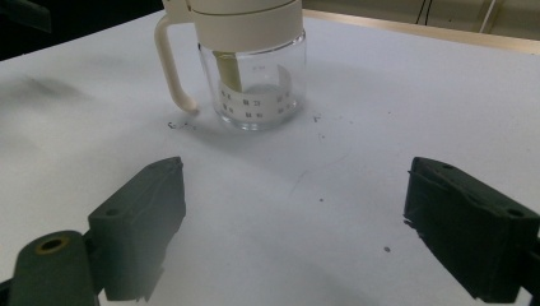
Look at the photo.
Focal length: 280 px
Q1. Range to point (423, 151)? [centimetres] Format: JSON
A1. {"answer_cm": 20.1}

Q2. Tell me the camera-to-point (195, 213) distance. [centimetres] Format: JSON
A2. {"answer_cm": 17.7}

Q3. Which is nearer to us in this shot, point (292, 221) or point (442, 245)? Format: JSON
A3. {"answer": "point (442, 245)"}

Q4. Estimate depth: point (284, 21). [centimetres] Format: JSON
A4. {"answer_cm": 18.7}

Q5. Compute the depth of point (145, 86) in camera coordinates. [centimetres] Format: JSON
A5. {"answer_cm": 31.6}

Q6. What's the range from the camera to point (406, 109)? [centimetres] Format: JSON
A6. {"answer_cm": 24.1}

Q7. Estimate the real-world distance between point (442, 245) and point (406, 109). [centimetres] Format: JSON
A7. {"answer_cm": 18.6}

